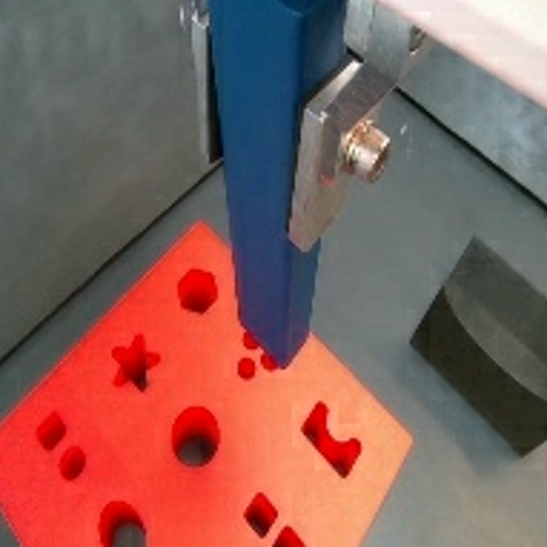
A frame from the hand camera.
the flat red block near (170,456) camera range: 31.8 centimeters
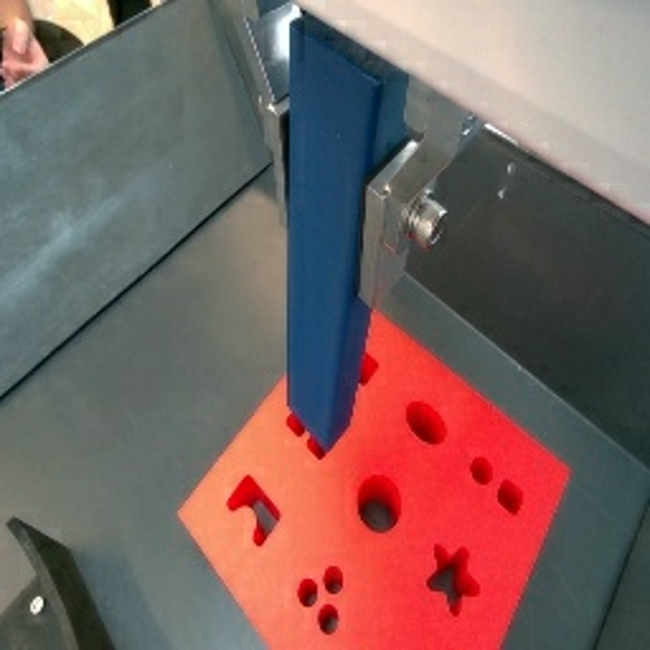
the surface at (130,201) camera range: 50.3 centimeters
